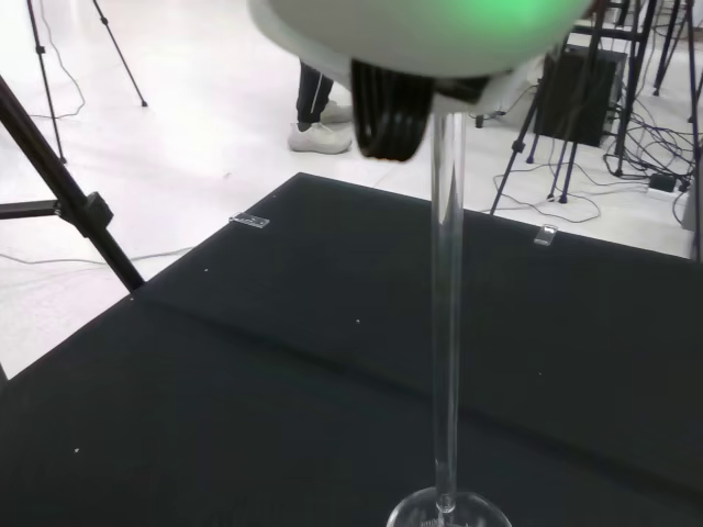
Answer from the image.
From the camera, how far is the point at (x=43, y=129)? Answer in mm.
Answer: Approx. 3066 mm
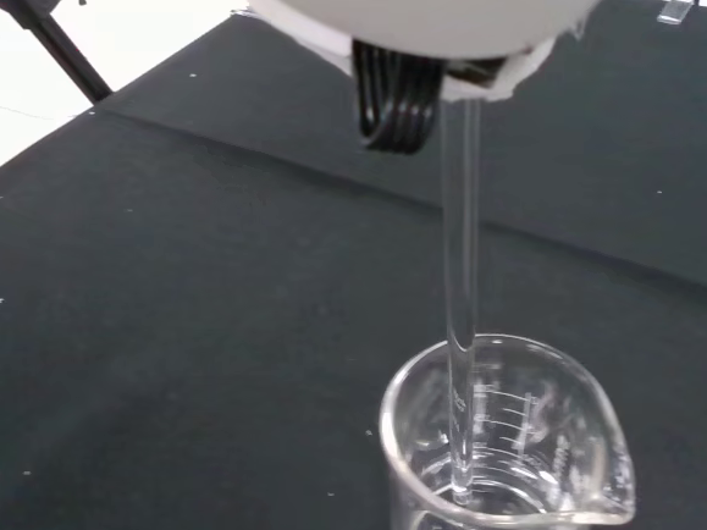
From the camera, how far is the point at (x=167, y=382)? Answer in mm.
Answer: Approx. 363 mm
